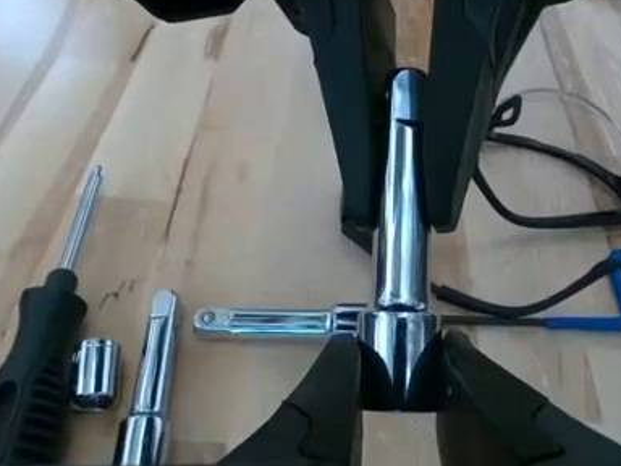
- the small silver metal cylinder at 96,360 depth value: 6.9 inches.
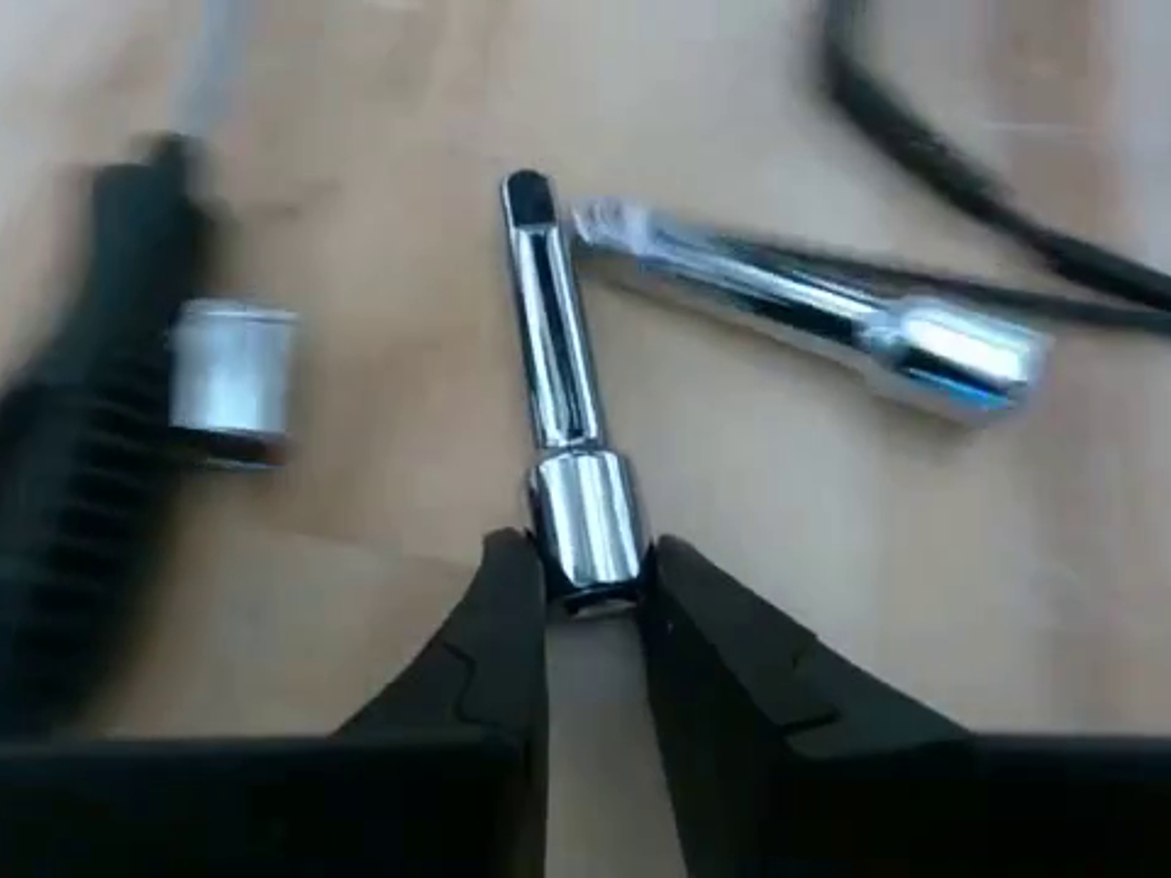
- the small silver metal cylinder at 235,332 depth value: 4.4 inches.
